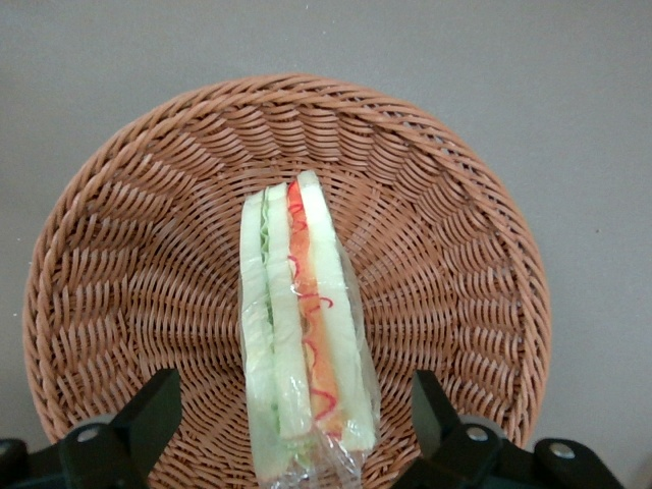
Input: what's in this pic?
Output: A wrapped sandwich lying in a round woven basket on a grey surface, with black gripper fingers at the bottom edge.
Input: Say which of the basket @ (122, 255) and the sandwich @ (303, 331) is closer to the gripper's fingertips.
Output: the sandwich
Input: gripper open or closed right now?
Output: Open
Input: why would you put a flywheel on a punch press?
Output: It stores rotational energy between strokes and releases it quickly during the punch.
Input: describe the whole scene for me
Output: A round brown wicker basket sits on a plain grey surface, seen from above. Inside it is a sandwich in clear plastic, with white bread and green and red-orange filling. Two black gripper fingers reach in from the bottom left and bottom right.
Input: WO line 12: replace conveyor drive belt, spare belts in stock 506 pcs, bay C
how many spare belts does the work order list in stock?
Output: 506 pcs
